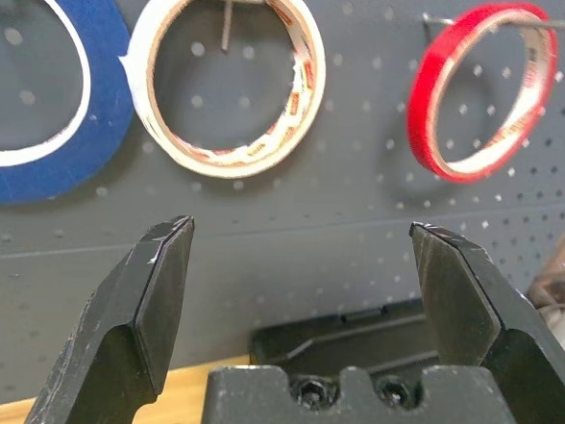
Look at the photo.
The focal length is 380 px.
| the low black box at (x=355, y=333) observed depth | 0.299 metres |
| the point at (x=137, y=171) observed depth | 0.200 metres |
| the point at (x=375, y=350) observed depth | 0.286 metres |
